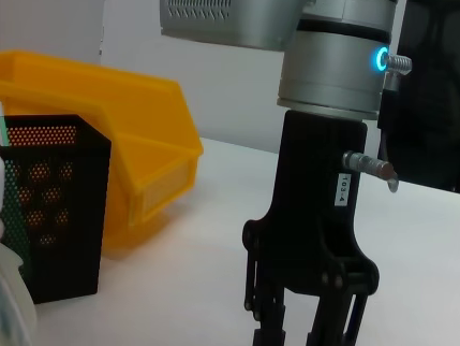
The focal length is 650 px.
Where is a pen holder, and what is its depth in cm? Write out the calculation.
Position in the image: (56, 157)
Edge pixels: (41, 115), (48, 301)
Apparent span = sqrt((48 - 41)^2 + (301 - 115)^2) = 186 px
Actual span ≈ 12.8 cm
Depth = focal length * actual span / apparent span = 650 * 12.8 / 186 = 44.7 cm
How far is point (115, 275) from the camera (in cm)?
48.0
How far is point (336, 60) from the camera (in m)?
0.314
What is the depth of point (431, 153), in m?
2.133
